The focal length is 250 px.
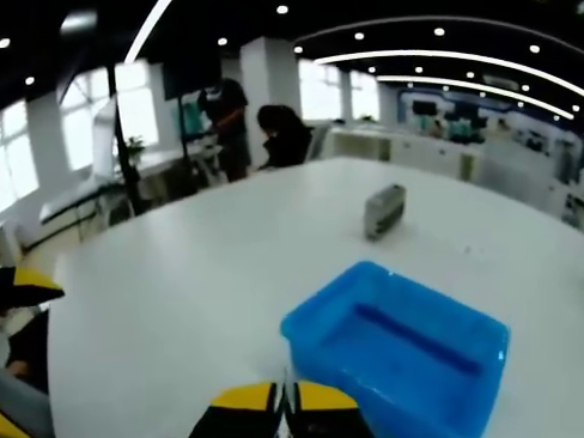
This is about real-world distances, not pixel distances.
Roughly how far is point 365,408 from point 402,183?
68.2 cm

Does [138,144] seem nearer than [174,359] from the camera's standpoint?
No

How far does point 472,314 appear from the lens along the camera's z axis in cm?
17.0

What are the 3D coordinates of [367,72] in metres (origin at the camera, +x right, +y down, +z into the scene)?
(1.802, -3.553, 5.107)

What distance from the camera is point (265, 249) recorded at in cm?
39.6

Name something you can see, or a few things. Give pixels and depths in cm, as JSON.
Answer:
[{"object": "container", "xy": [399, 353], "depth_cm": 19.8}]

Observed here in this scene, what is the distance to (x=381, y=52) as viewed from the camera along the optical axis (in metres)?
3.747

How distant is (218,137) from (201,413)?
7.645ft

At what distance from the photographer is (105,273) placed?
13.91 inches

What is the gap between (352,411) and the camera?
6.8 centimetres

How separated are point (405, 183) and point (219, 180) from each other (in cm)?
190.5

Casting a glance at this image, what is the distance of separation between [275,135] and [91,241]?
1.510m

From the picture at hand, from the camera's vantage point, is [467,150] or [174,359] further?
[467,150]

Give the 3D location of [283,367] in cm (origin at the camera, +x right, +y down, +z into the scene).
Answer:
(-0.7, 13.3, 19.7)

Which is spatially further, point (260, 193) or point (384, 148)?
point (384, 148)

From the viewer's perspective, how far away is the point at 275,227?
1.530 ft

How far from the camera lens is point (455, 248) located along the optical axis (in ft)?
1.212

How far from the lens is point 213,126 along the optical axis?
2.120 metres
